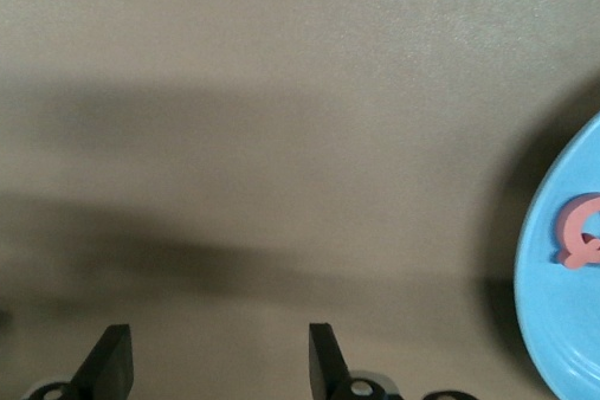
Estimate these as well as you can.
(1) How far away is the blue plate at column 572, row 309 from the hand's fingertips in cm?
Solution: 17.5 centimetres
